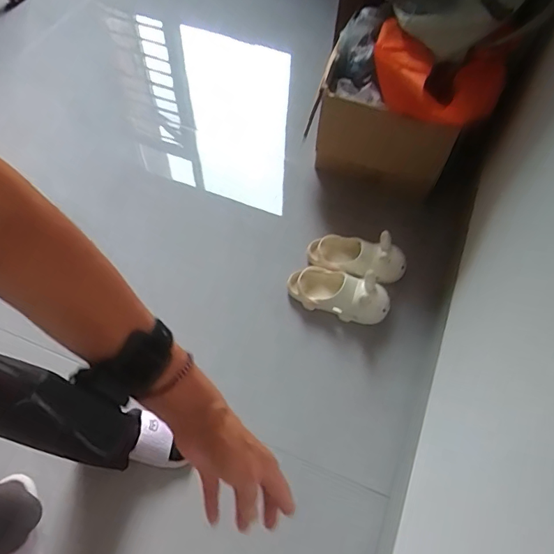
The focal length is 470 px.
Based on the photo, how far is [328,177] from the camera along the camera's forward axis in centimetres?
129.7

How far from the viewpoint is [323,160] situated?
1.270 metres

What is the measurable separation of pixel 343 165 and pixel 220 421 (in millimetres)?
996

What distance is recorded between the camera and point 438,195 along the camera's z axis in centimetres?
118.4

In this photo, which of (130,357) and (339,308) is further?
(339,308)

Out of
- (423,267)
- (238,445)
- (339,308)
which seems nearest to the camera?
(238,445)

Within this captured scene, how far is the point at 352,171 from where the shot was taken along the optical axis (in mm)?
1258

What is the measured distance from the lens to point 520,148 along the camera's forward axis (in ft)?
3.476

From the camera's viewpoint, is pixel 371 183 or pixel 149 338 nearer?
pixel 149 338

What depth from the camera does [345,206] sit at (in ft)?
4.410

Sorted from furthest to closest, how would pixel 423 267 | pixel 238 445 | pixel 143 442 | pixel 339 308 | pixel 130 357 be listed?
pixel 423 267 → pixel 339 308 → pixel 143 442 → pixel 238 445 → pixel 130 357

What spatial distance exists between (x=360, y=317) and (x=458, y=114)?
499mm

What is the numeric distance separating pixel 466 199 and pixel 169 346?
1.010m

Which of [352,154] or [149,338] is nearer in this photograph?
[149,338]

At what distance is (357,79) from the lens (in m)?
1.165

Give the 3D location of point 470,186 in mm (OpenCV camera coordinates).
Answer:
(469, -219, 1133)

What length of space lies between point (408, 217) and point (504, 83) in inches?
15.15

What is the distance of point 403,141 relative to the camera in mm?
1100

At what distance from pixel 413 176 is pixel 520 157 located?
9.31 inches

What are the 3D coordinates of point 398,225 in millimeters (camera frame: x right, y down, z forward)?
(341, -145, 1308)

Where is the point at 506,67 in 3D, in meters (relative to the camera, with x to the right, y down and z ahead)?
(0.531, -0.486, 1.083)

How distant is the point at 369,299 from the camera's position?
1039 millimetres

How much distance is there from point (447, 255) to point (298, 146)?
0.503m
